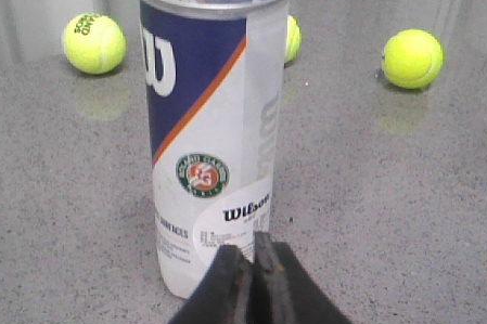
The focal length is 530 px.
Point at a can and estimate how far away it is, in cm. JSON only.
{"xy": [214, 11], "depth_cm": 22.4}
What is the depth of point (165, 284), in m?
0.352
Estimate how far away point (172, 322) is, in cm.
8.5
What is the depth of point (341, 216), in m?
0.420
